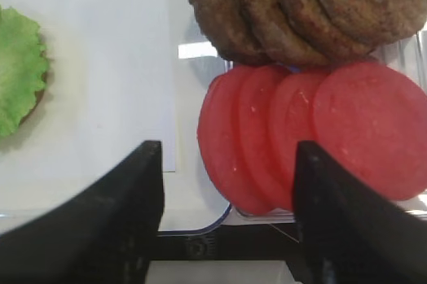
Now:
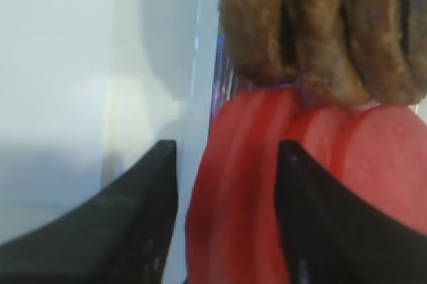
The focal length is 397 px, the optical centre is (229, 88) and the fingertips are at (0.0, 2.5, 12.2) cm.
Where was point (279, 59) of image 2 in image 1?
[250, 45]
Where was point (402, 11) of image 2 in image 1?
out of view
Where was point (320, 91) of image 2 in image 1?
[281, 58]
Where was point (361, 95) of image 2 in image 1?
[315, 56]
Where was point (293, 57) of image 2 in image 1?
[257, 41]
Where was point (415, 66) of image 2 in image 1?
[339, 26]
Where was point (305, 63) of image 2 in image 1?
[263, 42]
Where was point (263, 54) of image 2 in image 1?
[227, 39]
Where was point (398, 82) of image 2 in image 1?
[331, 39]
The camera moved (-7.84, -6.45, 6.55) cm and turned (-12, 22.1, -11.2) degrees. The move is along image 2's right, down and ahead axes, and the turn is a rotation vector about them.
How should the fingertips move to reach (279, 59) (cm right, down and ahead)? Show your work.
Match in image 1: (250, 45)
Lens distortion: small
Corrected for the turn = (250, 45) rotated by (12, -22.1, 11.2) degrees = (107, -58)
Shift in x = 107 - 279 = -172 px
Pixels from centre = 107 - 229 = -122 px
Depth = (focal length * move right - pixels from centre * move ahead) / shift = (397 * (-7.84) - (-122) * 6.55) / (-172) = (-3112.48 - (-799.1)) / (-172) = -2313.38 / (-172) = 13.4 cm
Right of the camera = (x - centre x) * depth / focal length = (279 - 229) * 13.4 / 397 = 1.7 cm
Down from the camera = (y - centre y) * depth / focal length = (59 - 88) * 13.4 / 397 = -1.0 cm
From the fingertips = (right, down, depth) - fingertips = (1.7, -1.0, 13.4) - (0.0, 2.5, 12.2) = (1.7, -3.5, 1.2) cm
If I closed now, would that point be between the fingertips? no
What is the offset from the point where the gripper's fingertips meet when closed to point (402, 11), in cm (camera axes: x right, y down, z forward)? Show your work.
Match in image 1: out of view, so can't triangulate
Estimated depth ≈ 12.9 cm
Right of the camera = (x - centre x) * depth / focal length = (402 - 229) * 12.9 / 397 = 5.6 cm
Down from the camera = (y - centre y) * depth / focal length = (11 - 88) * 12.9 / 397 = -2.5 cm
From the fingertips = (right, down, depth) - fingertips = (5.6, -2.5, 12.9) - (0.0, 2.5, 12.2) = (5.6, -5.0, 0.7) cm
If I closed now, would that point be between the fingertips? no
